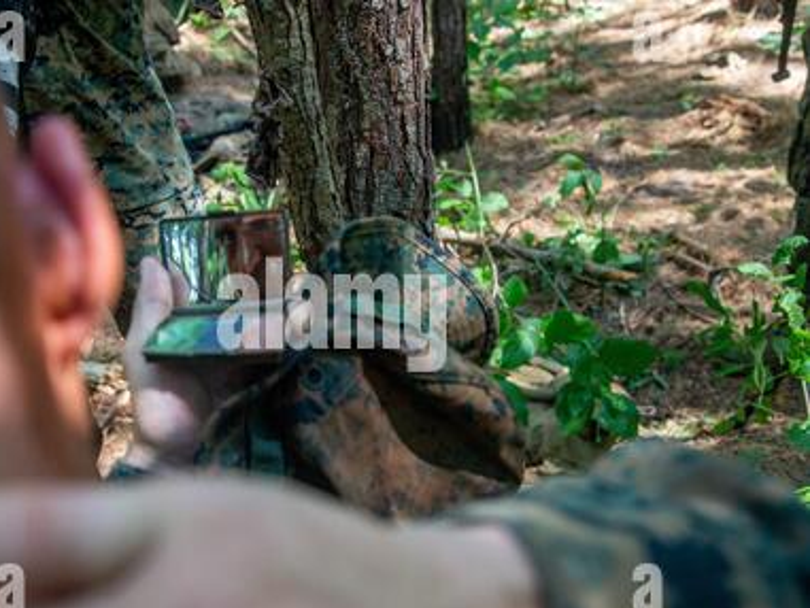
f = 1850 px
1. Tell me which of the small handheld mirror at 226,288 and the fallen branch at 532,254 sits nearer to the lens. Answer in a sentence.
Of the small handheld mirror at 226,288 and the fallen branch at 532,254, nearest the camera position is the small handheld mirror.
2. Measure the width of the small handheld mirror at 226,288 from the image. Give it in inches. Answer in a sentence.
From the image, the width of the small handheld mirror at 226,288 is estimated at 3.7 inches.
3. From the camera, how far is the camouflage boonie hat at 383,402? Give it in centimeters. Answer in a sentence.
The distance between the lens and the camouflage boonie hat at 383,402 is 129.6 centimeters.
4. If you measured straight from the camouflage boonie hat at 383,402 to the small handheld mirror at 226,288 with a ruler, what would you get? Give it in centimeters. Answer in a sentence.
The distance separating the camouflage boonie hat at 383,402 and the small handheld mirror at 226,288 is roughly 18.5 centimeters.
